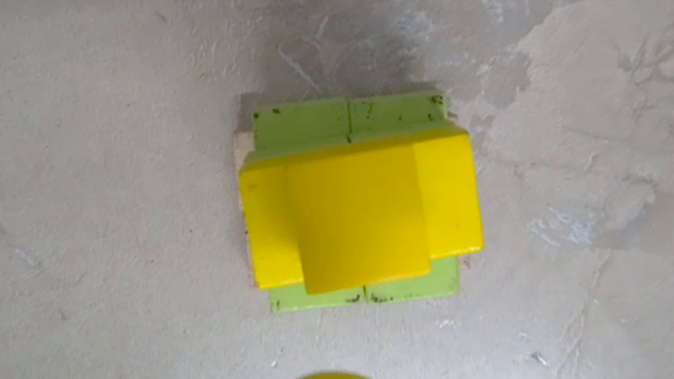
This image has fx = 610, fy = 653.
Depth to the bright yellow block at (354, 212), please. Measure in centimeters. Roughly 15.6 centimeters.
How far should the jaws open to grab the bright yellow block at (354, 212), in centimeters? Roughly 3.4 centimeters.
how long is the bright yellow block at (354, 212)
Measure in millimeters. Roughly 60 millimeters.
